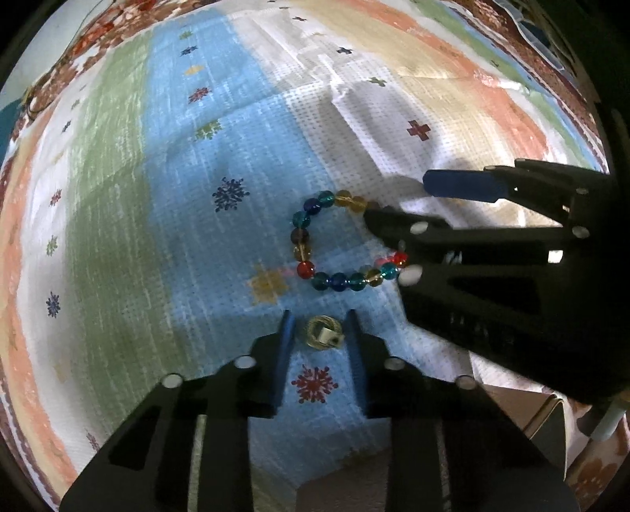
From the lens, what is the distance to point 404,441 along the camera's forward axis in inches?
1.82

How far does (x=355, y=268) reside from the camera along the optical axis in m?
0.128

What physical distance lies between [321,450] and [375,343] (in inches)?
3.00

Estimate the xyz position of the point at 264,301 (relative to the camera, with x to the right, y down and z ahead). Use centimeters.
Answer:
(-2.9, 2.2, 12.3)

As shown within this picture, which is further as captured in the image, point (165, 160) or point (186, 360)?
point (165, 160)

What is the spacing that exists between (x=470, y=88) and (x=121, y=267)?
36.0 centimetres

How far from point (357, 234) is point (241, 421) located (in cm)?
10.7

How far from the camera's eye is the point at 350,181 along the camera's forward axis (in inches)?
5.43

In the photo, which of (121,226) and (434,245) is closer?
(434,245)

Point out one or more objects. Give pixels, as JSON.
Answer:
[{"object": "multicoloured glass-bead bracelet", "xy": [338, 240]}, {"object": "small shiny gold-toned metal ring", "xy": [323, 333]}]

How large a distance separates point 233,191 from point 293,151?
0.146 ft

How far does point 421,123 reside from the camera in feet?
0.496

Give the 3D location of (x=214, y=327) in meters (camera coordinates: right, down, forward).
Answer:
(-0.056, 0.036, 0.118)

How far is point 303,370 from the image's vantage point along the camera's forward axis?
0.380 feet

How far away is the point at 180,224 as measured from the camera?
13.0cm

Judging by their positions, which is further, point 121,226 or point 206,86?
point 206,86

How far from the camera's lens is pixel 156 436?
42mm

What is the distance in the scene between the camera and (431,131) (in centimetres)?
15.0
